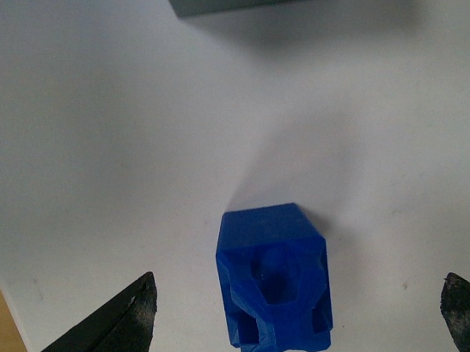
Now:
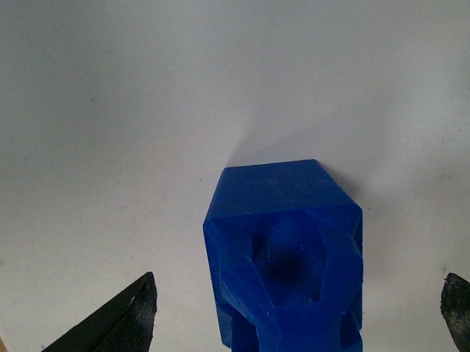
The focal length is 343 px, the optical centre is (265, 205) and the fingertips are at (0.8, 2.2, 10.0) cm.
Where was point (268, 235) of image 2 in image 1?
[261, 261]
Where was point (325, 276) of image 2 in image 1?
[299, 284]
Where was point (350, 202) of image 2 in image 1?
[317, 234]
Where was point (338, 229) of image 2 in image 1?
[309, 254]
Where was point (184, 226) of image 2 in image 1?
[193, 260]
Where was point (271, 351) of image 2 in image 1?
[267, 336]
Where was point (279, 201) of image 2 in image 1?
[268, 236]
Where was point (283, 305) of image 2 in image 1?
[273, 303]
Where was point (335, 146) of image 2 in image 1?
[310, 192]
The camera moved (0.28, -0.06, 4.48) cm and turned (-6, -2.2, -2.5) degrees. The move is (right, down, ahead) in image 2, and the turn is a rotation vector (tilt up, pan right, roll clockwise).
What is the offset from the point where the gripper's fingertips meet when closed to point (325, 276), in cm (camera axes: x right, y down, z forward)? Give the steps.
In image 1: (299, 284)
Lens distortion: small
Without the rotation = (299, 284) rotated by (6, 2.2, 2.5) degrees = (309, 249)
Disparity in y = 249 − 276 = -27 px
Pixels from centre = 249 − 205 = 44 px
Depth = (focal length × move down − pixels from centre × move ahead) / disparity = (343 × (-0.06) − 44 × 4.48) / (-27) = (-20.58 − 197.12) / (-27) = -217.7 / (-27) = 8.1 cm
Right of the camera = (x − centre x) × depth / focal length = (325 − 265) × 8.1 / 343 = 1.4 cm
Down from the camera = (y − centre y) × depth / focal length = (276 − 205) × 8.1 / 343 = 1.7 cm
From the fingertips = (right, down, depth) − fingertips = (1.4, 1.7, 8.1) − (0.8, 2.2, 10.0) = (0.6, -0.5, -1.9) cm
Would the fingertips close on that exact spot? maybe
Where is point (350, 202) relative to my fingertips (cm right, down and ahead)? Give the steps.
In image 1: (317, 234)
Lens distortion: small
Without the rotation = (317, 234) rotated by (6, 2.2, 2.5) degrees = (330, 201)
Disparity in x = 330 − 350 = -20 px
Pixels from centre = 330 − 265 = 65 px
Depth = (focal length × move right − pixels from centre × move ahead) / disparity = (343 × 0.28 − 65 × 4.48) / (-20) = (96.04 − 291.2) / (-20) = -195.16 / (-20) = 9.8 cm
Right of the camera = (x − centre x) × depth / focal length = (350 − 265) × 9.8 / 343 = 2.4 cm
Down from the camera = (y − centre y) × depth / focal length = (202 − 205) × 9.8 / 343 = -0.1 cm
From the fingertips = (right, down, depth) − fingertips = (2.4, -0.1, 9.8) − (0.8, 2.2, 10.0) = (1.6, -2.3, -0.2) cm
Would the fingertips close on that exact spot? no
